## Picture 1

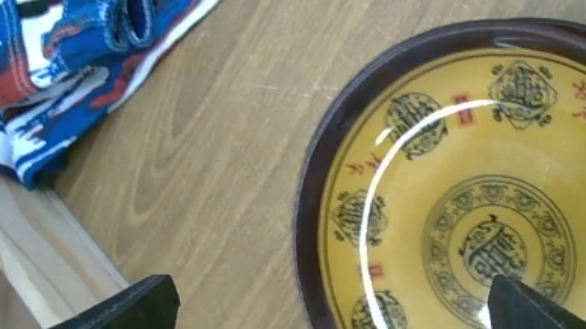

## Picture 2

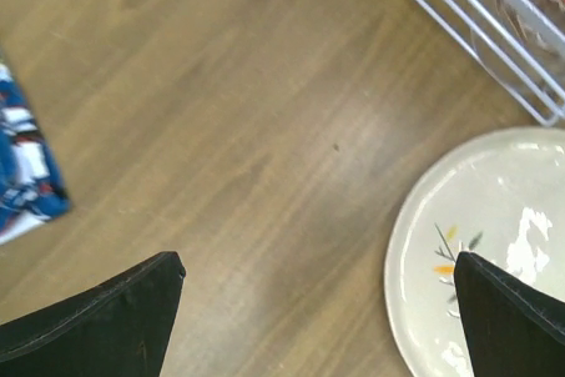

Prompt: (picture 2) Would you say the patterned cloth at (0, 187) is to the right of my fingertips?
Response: no

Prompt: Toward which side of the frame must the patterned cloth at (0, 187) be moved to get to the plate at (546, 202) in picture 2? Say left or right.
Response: right

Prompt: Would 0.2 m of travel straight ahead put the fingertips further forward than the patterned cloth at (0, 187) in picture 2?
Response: yes

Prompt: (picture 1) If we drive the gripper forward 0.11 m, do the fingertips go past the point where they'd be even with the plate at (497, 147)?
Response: yes

